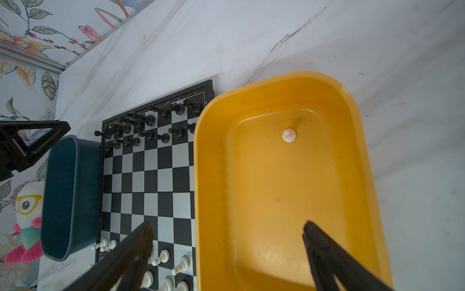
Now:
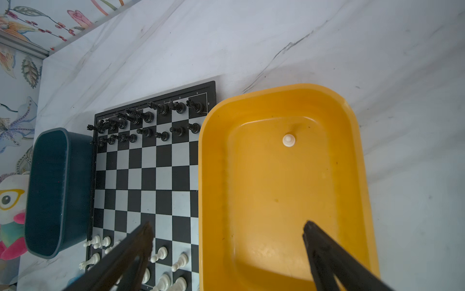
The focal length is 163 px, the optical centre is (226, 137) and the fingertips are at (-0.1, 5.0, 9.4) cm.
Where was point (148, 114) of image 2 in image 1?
[149, 117]
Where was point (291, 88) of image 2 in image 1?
[284, 77]
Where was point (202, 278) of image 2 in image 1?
[199, 282]
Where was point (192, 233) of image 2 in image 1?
[193, 235]
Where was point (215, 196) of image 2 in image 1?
[213, 196]
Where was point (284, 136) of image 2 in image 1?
[284, 131]
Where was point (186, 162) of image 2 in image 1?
[186, 163]
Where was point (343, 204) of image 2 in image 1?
[350, 202]
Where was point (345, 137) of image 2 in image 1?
[346, 126]
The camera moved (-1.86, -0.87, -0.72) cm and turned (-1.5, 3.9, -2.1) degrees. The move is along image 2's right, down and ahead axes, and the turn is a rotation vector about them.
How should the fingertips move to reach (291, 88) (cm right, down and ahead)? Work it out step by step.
In image 1: (284, 77)
Lens distortion: small
Without the rotation = (284, 77) rotated by (1.5, -3.9, 2.1) degrees = (274, 75)
Parallax in x = 274 - 291 = -17 px
Pixels from centre = 274 - 226 = 48 px
Depth = (focal length * move right - pixels from centre * move ahead) / parallax = (163 * (-1.86) - 48 * (-0.72)) / (-17) = (-303.18 - (-34.56)) / (-17) = -268.62 / (-17) = 15.8 cm
Right of the camera: about 6.3 cm
Down from the camera: about -4.5 cm
Offset = (right, down, depth) - fingertips = (6.3, -4.5, 15.8) - (-0.1, 5.0, 9.4) = (6.4, -9.5, 6.4) cm
Between the fingers? no
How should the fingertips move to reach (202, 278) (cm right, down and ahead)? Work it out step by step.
In image 1: (199, 282)
Lens distortion: small
Without the rotation = (199, 282) rotated by (1.5, -3.9, 2.1) degrees = (183, 275)
Parallax in x = 183 - 202 = -19 px
Pixels from centre = 183 - 226 = -43 px
Depth = (focal length * move right - pixels from centre * move ahead) / parallax = (163 * (-1.86) - (-43) * (-0.72)) / (-19) = (-303.18 - 30.96) / (-19) = -334.14 / (-19) = 17.6 cm
Right of the camera: about -2.6 cm
Down from the camera: about 14.3 cm
Offset = (right, down, depth) - fingertips = (-2.6, 14.3, 17.6) - (-0.1, 5.0, 9.4) = (-2.5, 9.3, 8.2) cm
Between the fingers? no
